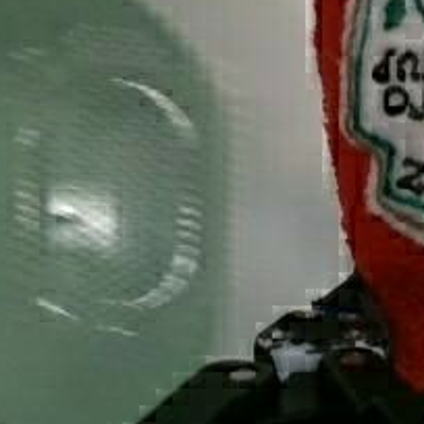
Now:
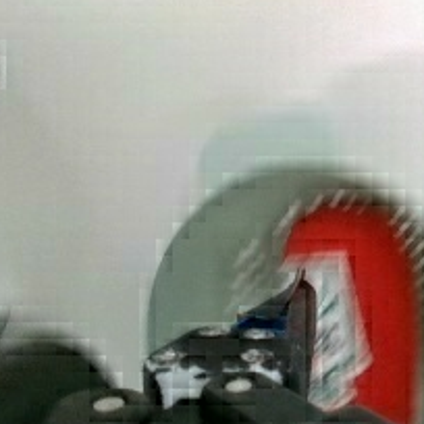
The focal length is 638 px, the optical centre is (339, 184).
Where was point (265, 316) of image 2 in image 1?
on the gripper
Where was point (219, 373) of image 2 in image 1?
on the gripper
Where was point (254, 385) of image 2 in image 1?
on the gripper
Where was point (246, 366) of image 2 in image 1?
on the gripper
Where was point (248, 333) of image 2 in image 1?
on the gripper
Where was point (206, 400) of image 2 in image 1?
on the gripper
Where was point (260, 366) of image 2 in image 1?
on the gripper
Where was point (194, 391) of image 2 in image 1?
on the gripper
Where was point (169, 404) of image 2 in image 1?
on the gripper
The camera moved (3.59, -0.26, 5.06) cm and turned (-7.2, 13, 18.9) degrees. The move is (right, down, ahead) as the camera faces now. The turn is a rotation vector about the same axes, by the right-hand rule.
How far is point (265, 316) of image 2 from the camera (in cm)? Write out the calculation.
Same point in image 1: it moves with the camera, so can't triangulate
Depth by eye ~ 13.1 cm
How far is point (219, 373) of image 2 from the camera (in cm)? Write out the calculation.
Same point in image 1: it moves with the camera, so can't triangulate
Depth by eye ~ 10.6 cm
